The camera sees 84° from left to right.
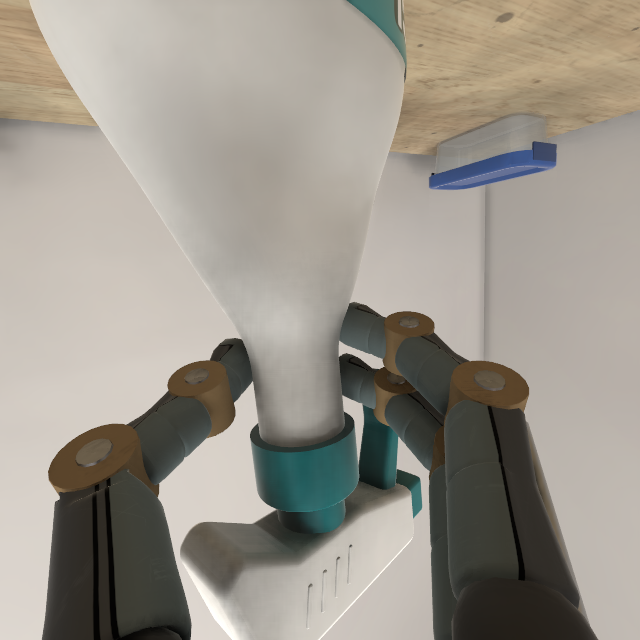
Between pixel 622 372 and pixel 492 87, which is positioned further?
pixel 622 372

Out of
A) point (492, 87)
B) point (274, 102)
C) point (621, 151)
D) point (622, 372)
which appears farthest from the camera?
point (622, 372)

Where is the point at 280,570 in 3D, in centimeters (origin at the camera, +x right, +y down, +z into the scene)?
(-1.0, 6.4, 9.1)

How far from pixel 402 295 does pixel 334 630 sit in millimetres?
674

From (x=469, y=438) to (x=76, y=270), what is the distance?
1.605ft

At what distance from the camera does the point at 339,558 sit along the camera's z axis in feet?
0.351

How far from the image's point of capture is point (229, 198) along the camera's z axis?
76mm

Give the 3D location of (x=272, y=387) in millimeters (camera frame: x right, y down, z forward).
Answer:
(-13, 19, 98)

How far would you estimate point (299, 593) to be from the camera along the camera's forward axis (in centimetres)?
9.6

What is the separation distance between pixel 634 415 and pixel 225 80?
767 millimetres

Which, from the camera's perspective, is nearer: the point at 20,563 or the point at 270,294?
the point at 270,294

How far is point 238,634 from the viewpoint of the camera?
0.085 m

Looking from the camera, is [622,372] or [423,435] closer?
[423,435]

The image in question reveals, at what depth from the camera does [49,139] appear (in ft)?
1.304

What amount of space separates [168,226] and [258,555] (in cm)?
8.5

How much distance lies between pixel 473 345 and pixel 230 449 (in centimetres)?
56.2

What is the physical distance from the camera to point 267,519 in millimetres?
113

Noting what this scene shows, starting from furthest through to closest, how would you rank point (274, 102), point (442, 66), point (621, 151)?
point (621, 151)
point (442, 66)
point (274, 102)

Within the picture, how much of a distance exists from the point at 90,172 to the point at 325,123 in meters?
0.450

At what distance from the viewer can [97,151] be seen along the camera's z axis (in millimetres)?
420

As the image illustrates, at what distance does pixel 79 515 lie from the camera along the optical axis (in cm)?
6.1

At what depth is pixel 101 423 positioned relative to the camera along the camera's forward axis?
1.503ft

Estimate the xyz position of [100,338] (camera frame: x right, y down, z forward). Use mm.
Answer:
(-276, 23, 446)
